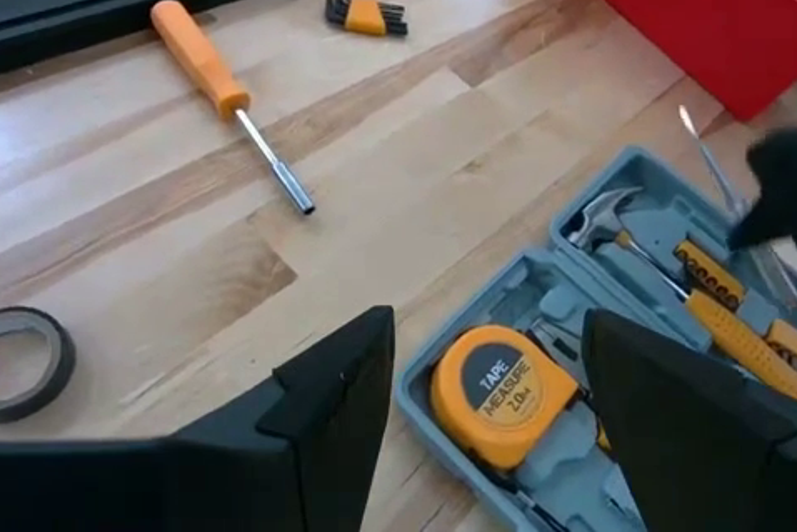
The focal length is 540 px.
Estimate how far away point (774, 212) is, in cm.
29.6
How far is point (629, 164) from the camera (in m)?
0.370
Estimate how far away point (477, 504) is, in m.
0.247
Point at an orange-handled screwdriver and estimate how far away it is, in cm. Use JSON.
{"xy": [187, 42], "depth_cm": 32.0}
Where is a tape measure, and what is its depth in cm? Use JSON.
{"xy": [502, 391], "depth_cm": 25.1}
